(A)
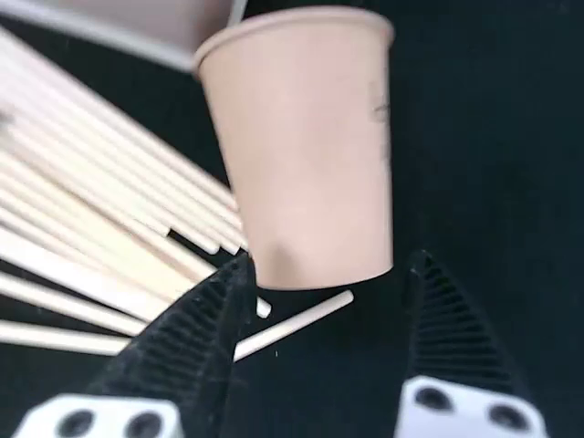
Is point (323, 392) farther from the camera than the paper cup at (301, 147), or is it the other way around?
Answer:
Point (323, 392).
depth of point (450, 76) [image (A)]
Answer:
21.2 cm.
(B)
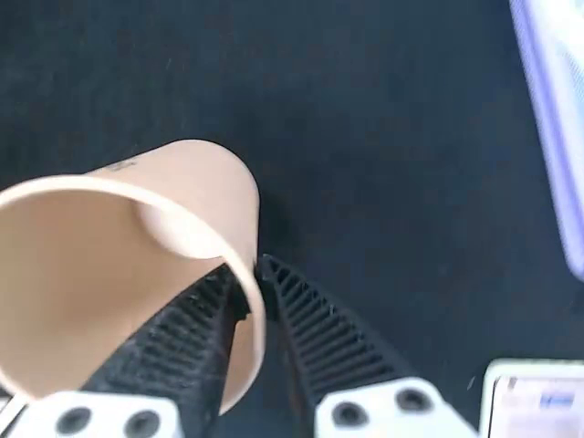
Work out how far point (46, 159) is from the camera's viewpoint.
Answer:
18.8 cm.
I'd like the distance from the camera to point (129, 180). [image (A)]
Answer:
17.9 cm.
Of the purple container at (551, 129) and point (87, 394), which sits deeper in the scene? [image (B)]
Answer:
The purple container at (551, 129).
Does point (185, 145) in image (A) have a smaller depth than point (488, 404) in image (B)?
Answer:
Yes.
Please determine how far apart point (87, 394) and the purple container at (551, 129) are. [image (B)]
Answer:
26.0 cm.
